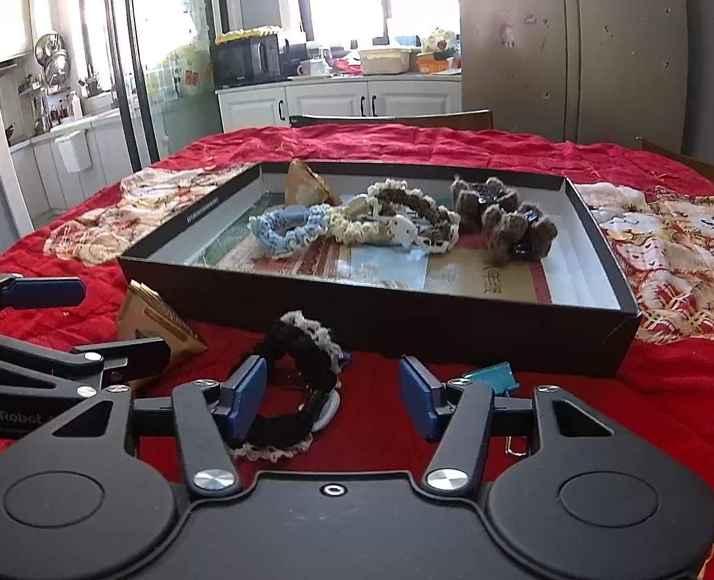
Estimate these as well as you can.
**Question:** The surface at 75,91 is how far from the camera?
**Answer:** 2.716 m.

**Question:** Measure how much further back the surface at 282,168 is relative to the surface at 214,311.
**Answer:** 0.171 m.

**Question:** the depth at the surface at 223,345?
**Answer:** 0.226 m.

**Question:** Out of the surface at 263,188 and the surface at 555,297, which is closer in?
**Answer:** The surface at 555,297.

